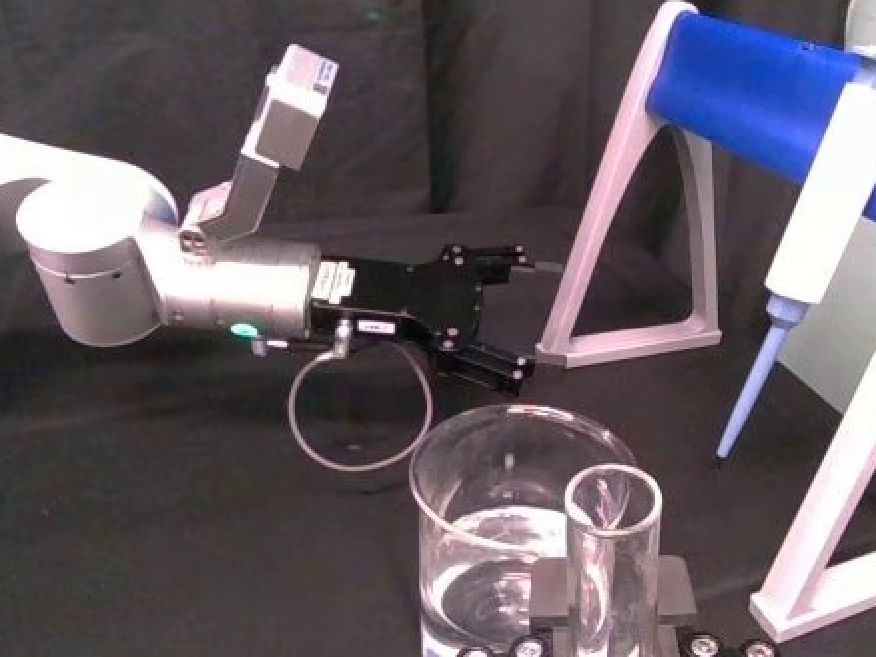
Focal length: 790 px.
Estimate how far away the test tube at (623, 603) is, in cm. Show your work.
Actual size ≈ 1.5 cm
Edges: (569, 603), (655, 603)
Size in pixels = 655 - 569 = 86 px
Depth = focal length * actual size / size in pixels = 790 * 1.5 / 86 = 13.8 cm
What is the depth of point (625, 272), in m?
0.814
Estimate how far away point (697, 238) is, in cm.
64.0
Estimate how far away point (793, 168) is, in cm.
42.5
